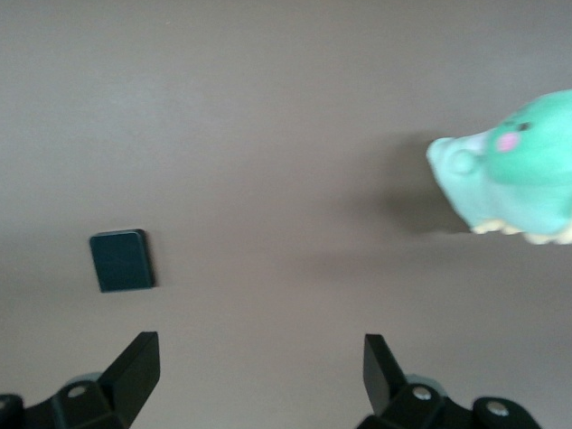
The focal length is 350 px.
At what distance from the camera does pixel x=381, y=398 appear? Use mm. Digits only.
119
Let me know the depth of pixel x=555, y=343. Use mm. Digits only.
497
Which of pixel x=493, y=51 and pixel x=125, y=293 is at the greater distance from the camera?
pixel x=125, y=293
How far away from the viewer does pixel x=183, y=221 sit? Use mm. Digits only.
474
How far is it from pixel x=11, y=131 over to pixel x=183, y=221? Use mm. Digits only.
252
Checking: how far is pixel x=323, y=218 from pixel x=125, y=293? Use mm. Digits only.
300
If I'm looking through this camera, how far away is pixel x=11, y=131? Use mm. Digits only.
456
